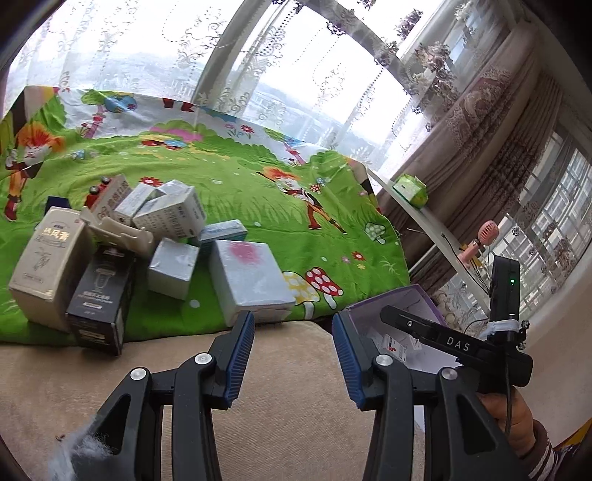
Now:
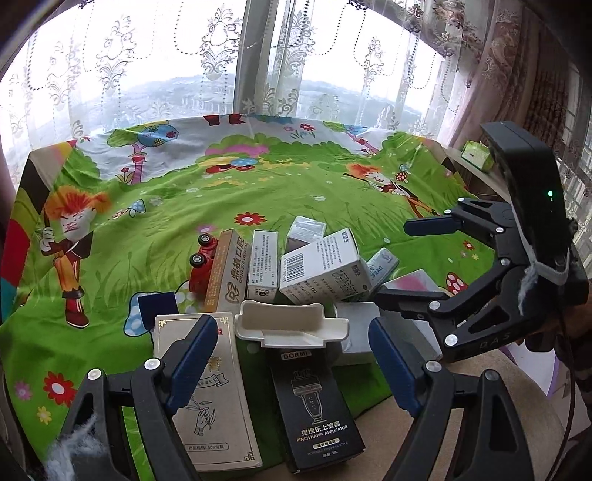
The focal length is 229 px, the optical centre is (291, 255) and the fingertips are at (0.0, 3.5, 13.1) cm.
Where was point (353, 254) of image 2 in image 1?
[182, 199]
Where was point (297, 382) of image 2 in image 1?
[102, 266]
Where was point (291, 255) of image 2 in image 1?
[152, 200]
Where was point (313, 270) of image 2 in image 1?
[155, 208]
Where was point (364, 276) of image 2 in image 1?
[189, 221]
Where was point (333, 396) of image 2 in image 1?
[118, 283]
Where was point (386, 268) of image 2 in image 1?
[227, 231]
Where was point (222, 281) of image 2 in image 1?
[99, 203]
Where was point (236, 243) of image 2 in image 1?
[121, 184]
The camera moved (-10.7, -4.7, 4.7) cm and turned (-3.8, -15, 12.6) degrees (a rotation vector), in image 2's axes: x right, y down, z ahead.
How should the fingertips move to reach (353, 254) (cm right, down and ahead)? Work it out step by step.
Same point in image 1: (182, 199)
Lens distortion: too large to triangulate
Estimated depth ≈ 16.4 cm
Right of the camera = (x - centre x) * depth / focal length = (353 - 291) * 16.4 / 229 = 4.4 cm
Down from the camera = (y - centre y) * depth / focal length = (254 - 255) * 16.4 / 229 = -0.1 cm
From the fingertips = (right, down, depth) - fingertips = (4.4, -0.1, 16.4) - (0.0, 3.5, 13.1) = (4.4, -3.6, 3.3) cm
Would closing now pinch that exact spot? no
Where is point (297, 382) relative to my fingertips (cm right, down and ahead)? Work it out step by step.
Same point in image 1: (102, 266)
Lens distortion: too large to triangulate
Estimated depth ≈ 11.9 cm
Right of the camera ≈ 0.3 cm
Down from the camera ≈ 7.4 cm
From the fingertips = (right, down, depth) - fingertips = (0.3, 7.4, 11.9) - (0.0, 3.5, 13.1) = (0.3, 3.9, -1.2) cm
Would closing now pinch that exact spot? no
